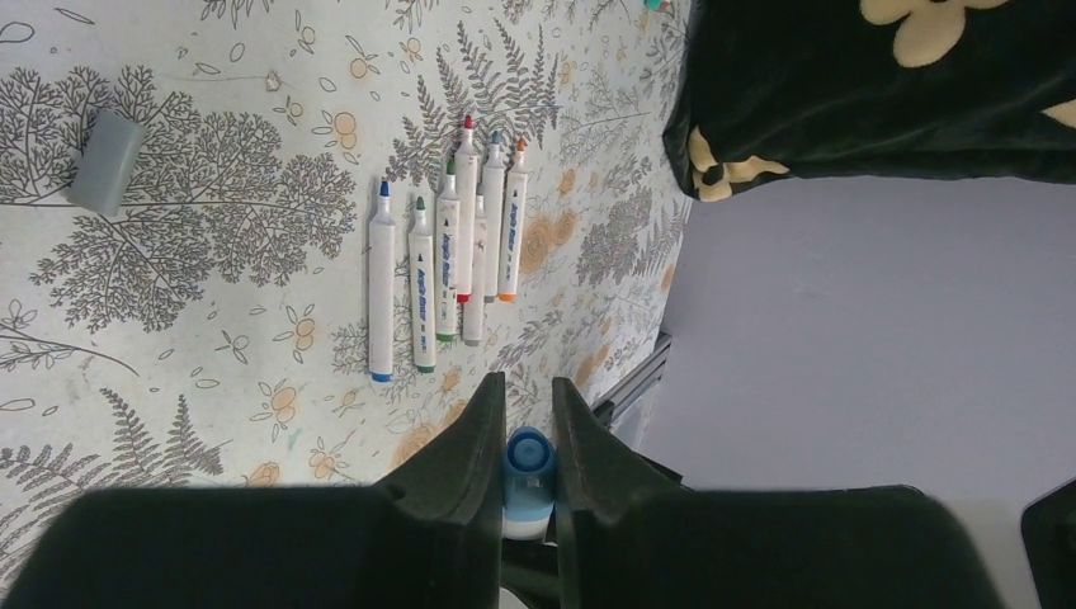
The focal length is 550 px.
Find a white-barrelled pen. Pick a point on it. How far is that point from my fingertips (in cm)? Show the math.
Where the fingertips would meet: at (532, 379), depth ~ 14.9 cm
White-barrelled pen: at (382, 227), depth ~ 26.6 cm
Ahead = object depth - fingertip depth = 26.6 - 14.9 = 11.7 cm
Right of the fingertips ~ -7.5 cm
Down from the fingertips ~ -5.9 cm
Straight-line distance = sqrt(ahead**2 + right**2 + down**2) = sqrt(11.7**2 + (-7.5)**2 + (-5.9)**2) = 15.1 cm
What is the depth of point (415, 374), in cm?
34.3
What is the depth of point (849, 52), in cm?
44.2
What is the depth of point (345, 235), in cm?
25.9
